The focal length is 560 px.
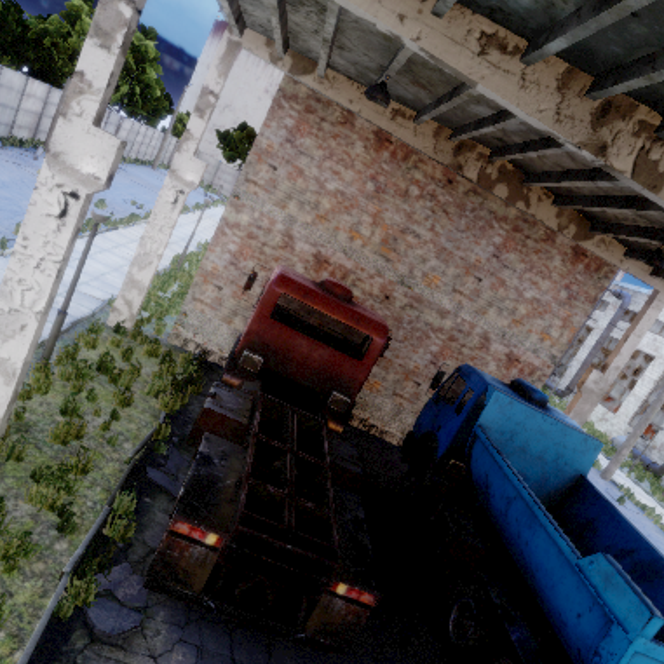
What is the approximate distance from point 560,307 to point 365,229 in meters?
6.18

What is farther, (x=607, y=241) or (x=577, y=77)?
(x=607, y=241)

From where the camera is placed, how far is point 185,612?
23.1 ft

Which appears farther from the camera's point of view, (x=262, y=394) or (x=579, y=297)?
(x=579, y=297)

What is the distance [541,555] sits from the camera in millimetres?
7849

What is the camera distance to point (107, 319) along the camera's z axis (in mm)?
15223

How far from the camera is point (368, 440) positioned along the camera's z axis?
16.3m

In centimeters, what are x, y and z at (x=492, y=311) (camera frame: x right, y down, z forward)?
(467, -55, 1618)

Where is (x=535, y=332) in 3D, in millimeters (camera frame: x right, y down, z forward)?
(6041, 56, 16409)

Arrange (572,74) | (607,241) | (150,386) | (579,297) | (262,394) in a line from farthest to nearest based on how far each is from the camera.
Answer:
(579,297), (607,241), (150,386), (262,394), (572,74)

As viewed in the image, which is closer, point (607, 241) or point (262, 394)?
point (262, 394)

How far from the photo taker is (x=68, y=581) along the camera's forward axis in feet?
21.1

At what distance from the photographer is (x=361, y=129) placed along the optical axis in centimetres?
1483

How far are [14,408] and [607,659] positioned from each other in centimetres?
922

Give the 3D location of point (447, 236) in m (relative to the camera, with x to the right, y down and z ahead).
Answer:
(3.20, -2.58, 15.60)

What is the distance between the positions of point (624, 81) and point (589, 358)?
43424 millimetres

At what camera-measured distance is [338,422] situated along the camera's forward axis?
12.4m

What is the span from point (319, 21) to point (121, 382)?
316 inches

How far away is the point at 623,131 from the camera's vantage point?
7.62 metres

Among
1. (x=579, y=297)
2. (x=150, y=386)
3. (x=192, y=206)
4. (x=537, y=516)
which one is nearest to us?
(x=537, y=516)

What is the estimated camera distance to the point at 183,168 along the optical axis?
46.2 ft

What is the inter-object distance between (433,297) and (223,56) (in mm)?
8008

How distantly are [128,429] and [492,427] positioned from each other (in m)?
7.19
